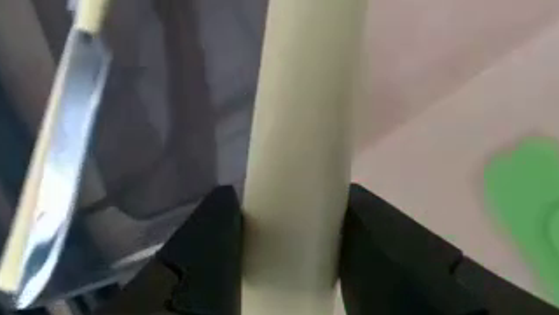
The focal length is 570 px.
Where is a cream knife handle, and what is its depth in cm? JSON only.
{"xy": [296, 186], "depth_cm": 9.1}
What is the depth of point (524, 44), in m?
0.203
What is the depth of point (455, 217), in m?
0.220
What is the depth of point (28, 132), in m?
0.311
